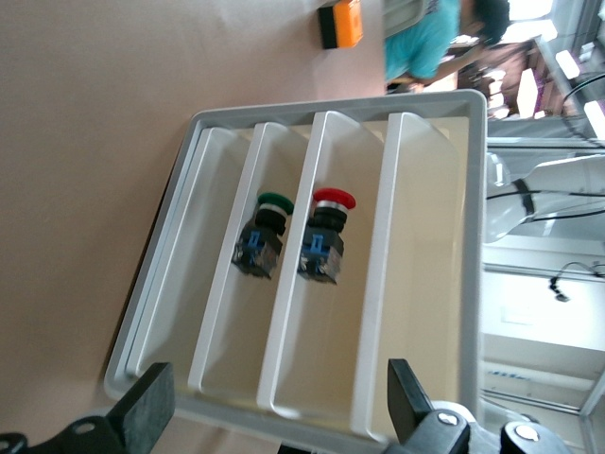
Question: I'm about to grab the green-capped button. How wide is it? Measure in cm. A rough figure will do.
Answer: 4 centimetres

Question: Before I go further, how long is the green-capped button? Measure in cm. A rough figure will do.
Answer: 8 centimetres

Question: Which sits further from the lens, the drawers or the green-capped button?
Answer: The green-capped button

